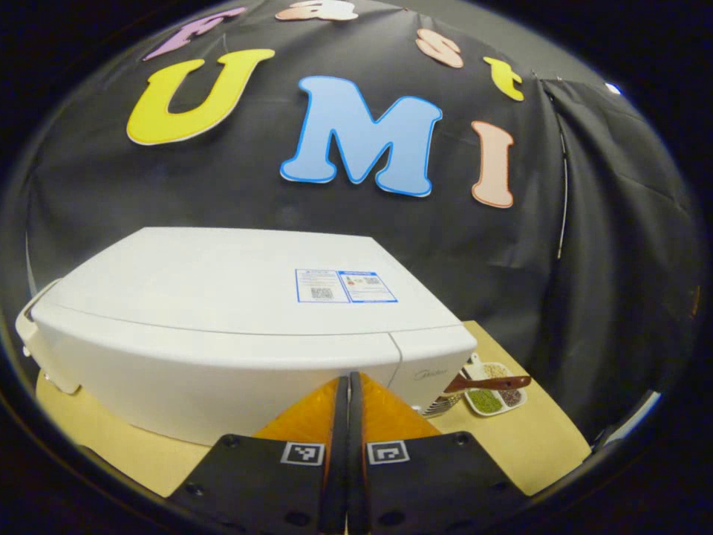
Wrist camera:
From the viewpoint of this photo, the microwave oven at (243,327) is 14 cm away.
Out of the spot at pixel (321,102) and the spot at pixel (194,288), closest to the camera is the spot at pixel (194,288).
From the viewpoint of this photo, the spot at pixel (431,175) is 54 cm away.
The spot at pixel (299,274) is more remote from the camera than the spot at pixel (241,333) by 9 cm.
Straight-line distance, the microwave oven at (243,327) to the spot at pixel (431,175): 57 cm.
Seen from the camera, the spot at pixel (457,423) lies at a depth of 32 cm.
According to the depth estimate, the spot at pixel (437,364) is 16 cm from the camera.
